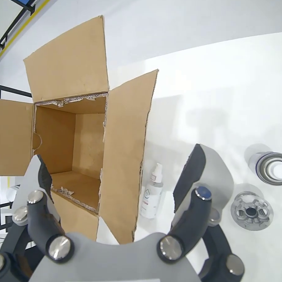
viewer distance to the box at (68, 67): 298 mm
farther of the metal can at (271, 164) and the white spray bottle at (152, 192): The white spray bottle
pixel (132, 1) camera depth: 1165 mm
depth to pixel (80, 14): 1461 mm
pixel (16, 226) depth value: 70 mm
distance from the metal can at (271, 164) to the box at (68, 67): 384 mm
